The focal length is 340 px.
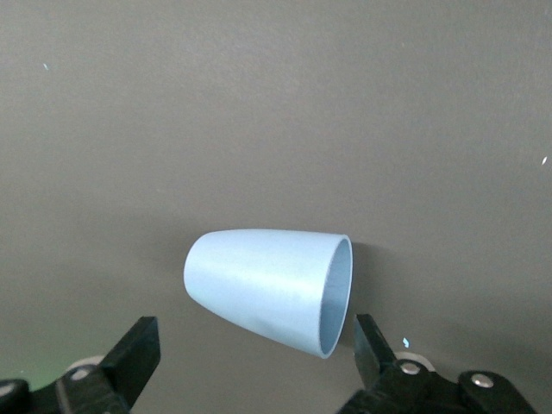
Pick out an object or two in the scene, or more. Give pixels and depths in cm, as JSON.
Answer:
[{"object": "cup", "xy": [268, 289], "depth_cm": 19.6}]

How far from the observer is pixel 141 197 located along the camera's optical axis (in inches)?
12.15

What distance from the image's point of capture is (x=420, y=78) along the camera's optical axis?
0.220 m

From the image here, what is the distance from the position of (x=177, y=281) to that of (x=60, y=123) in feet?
0.659

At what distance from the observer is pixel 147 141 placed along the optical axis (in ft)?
0.985

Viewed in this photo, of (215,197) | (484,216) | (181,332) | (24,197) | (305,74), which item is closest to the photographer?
(484,216)

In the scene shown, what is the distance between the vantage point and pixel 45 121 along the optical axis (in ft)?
1.120

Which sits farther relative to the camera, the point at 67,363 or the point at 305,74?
the point at 67,363

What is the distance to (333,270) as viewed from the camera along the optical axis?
23.9cm

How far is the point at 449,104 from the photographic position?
0.216 m

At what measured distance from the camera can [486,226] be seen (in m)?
0.216

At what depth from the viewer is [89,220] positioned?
1.096 feet

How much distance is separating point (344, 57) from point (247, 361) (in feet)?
0.836

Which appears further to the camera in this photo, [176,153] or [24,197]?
[24,197]

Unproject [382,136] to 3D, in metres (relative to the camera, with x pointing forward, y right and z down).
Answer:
(0.232, 0.072, -0.052)

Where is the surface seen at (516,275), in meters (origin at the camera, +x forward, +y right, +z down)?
(0.213, 0.152, 0.042)

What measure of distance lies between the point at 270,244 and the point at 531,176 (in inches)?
6.59

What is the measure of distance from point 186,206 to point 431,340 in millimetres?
219
